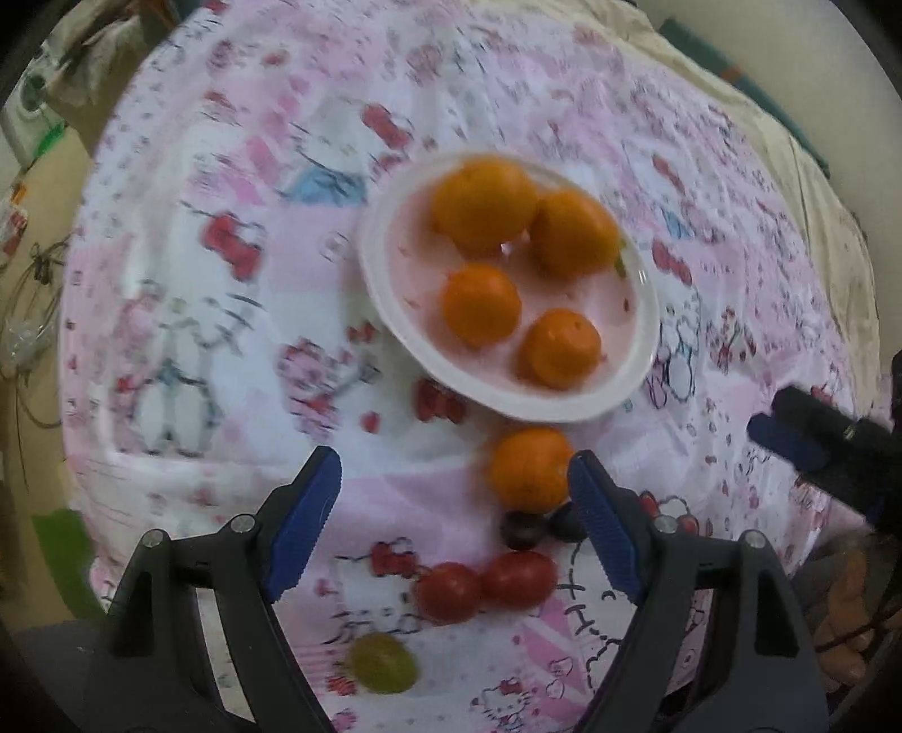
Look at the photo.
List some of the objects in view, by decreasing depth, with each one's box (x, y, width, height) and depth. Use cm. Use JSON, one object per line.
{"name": "white plate", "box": [356, 151, 304, 272], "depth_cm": 19.1}
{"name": "orange fruit", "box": [529, 189, 92, 90], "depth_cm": 18.8}
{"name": "orange fruit", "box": [432, 156, 106, 102], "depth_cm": 17.6}
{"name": "orange fruit", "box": [520, 308, 82, 82], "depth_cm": 16.8}
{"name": "orange fruit", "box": [441, 263, 81, 85], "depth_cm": 16.3}
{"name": "dark grape", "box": [547, 502, 40, 41], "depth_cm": 15.7}
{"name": "dark grape", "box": [501, 511, 45, 40], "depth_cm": 15.3}
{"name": "orange fruit", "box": [488, 427, 87, 87], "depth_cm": 14.9}
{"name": "red cherry tomato", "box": [483, 551, 75, 59], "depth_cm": 13.7}
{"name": "red cherry tomato", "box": [414, 562, 68, 62], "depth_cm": 12.7}

